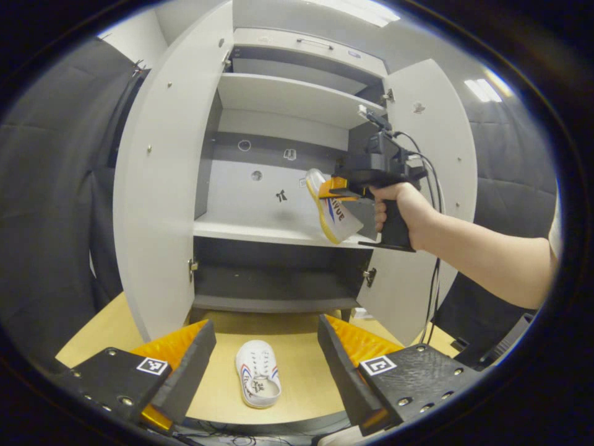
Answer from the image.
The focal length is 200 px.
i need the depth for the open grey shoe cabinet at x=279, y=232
46.1 centimetres
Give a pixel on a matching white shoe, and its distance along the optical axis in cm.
x=258, y=373, 28.5 centimetres
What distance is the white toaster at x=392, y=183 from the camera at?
not in the image
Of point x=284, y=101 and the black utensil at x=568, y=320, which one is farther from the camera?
can't see any black utensil
